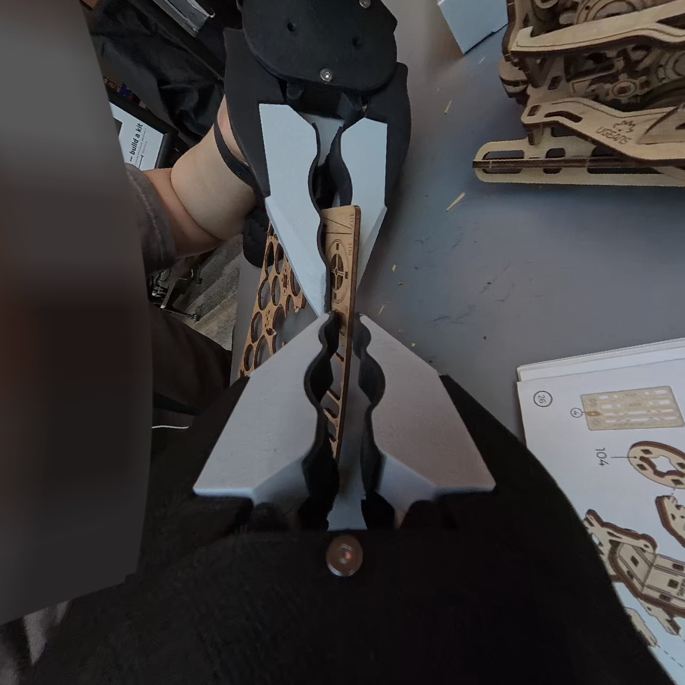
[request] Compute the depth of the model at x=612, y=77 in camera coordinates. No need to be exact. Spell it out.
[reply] four inches
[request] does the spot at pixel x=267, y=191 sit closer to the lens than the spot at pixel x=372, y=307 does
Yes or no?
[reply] yes
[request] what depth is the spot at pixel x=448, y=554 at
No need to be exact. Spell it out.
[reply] two inches
